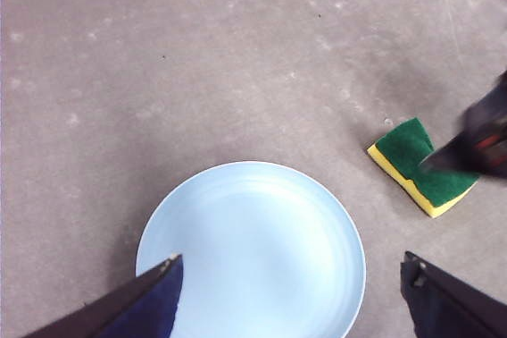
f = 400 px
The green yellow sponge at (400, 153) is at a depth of 43.5 centimeters.
